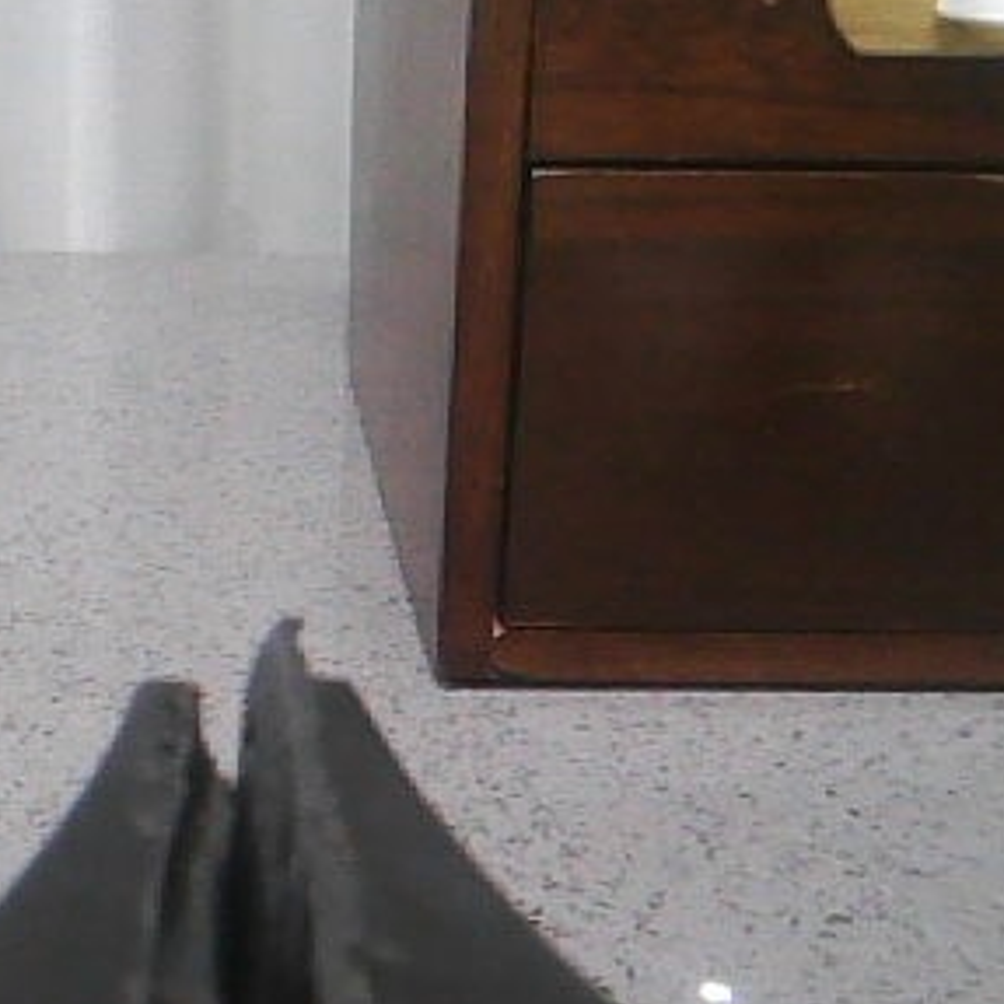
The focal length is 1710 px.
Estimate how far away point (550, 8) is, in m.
0.33
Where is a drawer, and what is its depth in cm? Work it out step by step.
Pixel: (897, 400)
Edge pixels: (933, 632), (937, 173)
Size in the image = √((937 - 933)² + (632 - 173)²) = 459 px
Real size ≈ 10.0 cm
Depth = focal length × real size / size in the image = 1710 × 10.0 / 459 = 37.3 cm
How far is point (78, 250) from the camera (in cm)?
80.2
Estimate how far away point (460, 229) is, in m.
0.35
